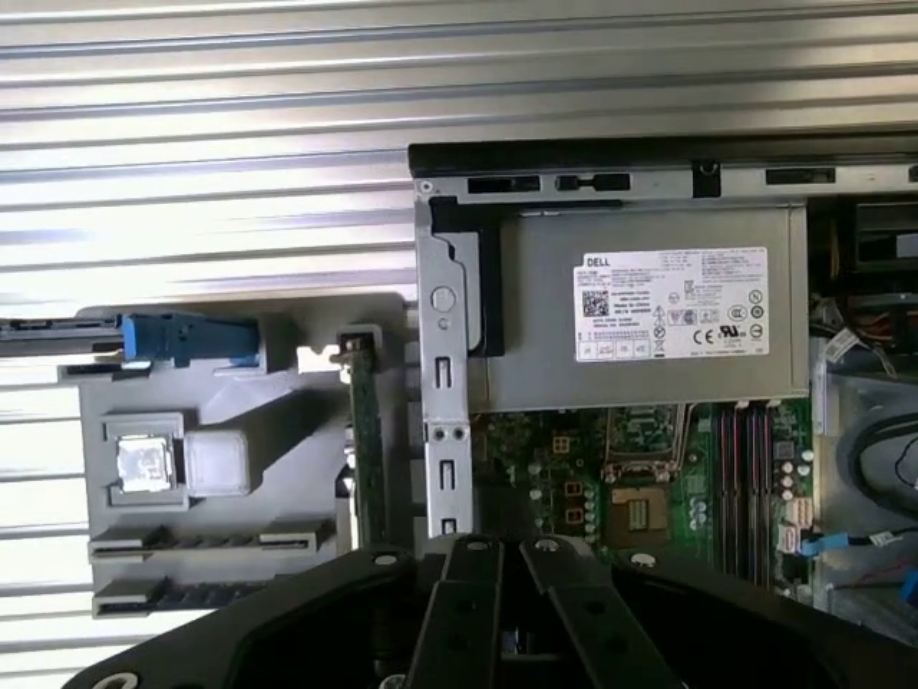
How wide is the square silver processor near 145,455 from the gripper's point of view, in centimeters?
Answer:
3.6
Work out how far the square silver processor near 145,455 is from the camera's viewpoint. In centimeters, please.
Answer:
36.1
